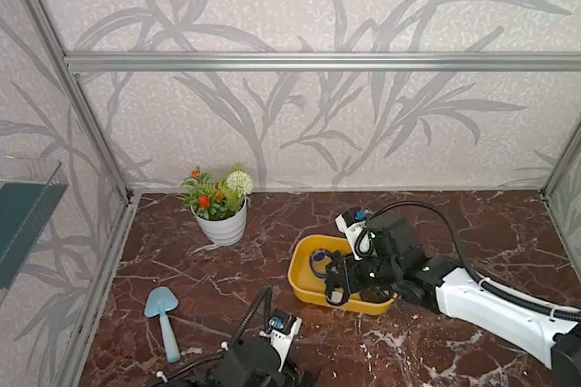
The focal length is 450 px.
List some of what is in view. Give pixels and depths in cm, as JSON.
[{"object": "white ribbed flower pot", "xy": [228, 230], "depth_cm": 106.4}, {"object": "artificial green flower plant", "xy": [211, 199], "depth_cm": 100.5}]
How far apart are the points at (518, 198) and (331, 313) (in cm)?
62.8
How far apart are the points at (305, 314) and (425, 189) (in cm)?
52.8
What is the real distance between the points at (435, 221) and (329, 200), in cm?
28.6
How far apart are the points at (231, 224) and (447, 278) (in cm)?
58.1
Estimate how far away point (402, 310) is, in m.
1.00
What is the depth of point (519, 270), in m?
1.07
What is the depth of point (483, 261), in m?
1.08
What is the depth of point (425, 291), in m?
0.65
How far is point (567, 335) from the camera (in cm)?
48.6
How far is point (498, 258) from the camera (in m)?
1.09
